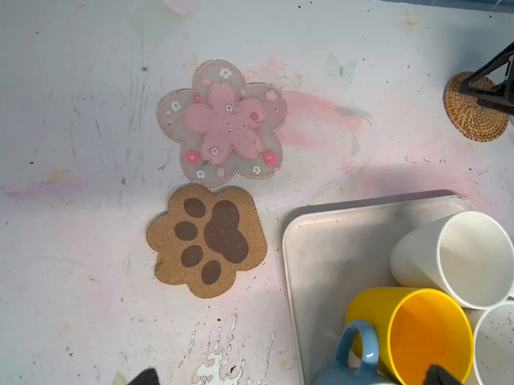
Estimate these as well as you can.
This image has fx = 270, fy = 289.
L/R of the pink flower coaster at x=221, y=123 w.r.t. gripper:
Left.
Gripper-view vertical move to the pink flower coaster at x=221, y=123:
Up.
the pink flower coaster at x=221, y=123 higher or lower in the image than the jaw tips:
Higher.
